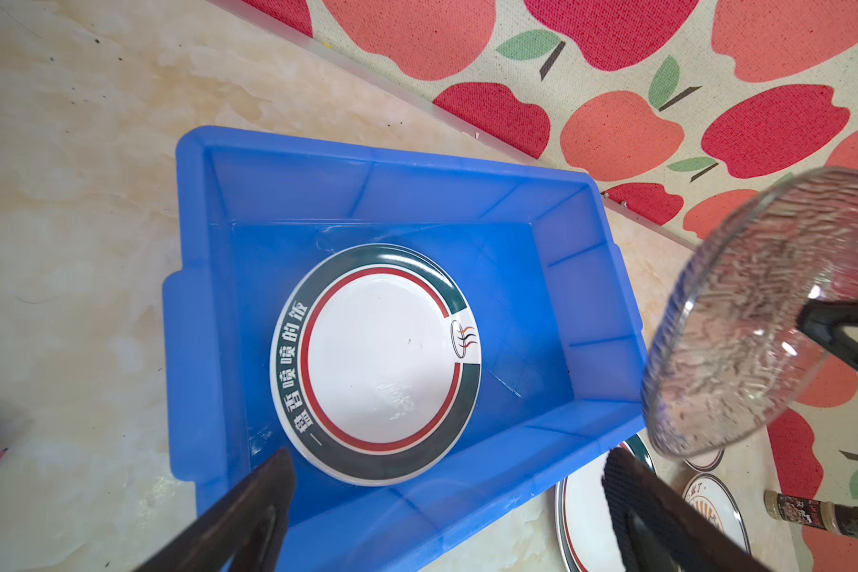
Prompt: Moving sideways at a steady speed, the blue plastic bin at (281, 201) would exit the picture quickest by heading which way, right or left?
Response: Left

Prompt: Suppose a fan blew on the blue plastic bin at (281, 201) from the side that faces away from the centre of the picture. Which way would it get pushed, left or right?
Response: Right

